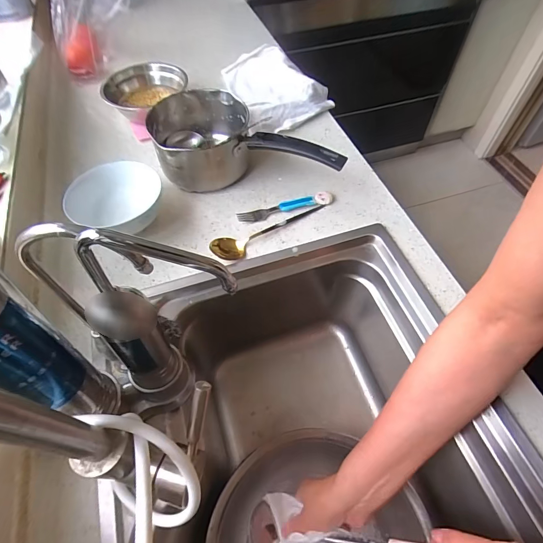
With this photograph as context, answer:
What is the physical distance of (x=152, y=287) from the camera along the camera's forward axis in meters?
0.483

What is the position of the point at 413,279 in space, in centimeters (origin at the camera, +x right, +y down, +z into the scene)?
(19.9, 1.2, 48.8)

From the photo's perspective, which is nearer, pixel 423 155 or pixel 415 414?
pixel 415 414

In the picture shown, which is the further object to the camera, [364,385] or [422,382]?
[364,385]

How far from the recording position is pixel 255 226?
544mm

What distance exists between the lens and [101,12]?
0.800 m

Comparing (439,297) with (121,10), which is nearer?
(439,297)

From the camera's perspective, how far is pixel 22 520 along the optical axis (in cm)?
31.5

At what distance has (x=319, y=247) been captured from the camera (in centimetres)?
51.3

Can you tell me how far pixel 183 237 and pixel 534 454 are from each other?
1.670 feet

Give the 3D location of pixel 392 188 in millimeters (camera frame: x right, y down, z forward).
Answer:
(625, -428, 1803)

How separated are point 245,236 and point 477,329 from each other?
331 mm

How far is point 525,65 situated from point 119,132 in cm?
169.8

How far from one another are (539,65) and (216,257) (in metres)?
1.767

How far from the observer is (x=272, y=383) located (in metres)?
0.620

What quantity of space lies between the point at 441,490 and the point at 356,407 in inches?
6.66

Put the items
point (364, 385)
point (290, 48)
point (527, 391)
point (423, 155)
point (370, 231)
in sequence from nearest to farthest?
point (527, 391)
point (370, 231)
point (364, 385)
point (290, 48)
point (423, 155)

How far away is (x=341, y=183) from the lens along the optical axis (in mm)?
597

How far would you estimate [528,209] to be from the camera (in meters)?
0.271

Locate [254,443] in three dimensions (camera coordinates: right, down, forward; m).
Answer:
(-0.028, 0.278, 0.569)

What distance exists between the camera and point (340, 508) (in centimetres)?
37.3

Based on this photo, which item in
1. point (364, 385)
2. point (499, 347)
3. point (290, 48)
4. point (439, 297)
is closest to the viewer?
point (499, 347)

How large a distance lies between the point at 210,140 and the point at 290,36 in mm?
816
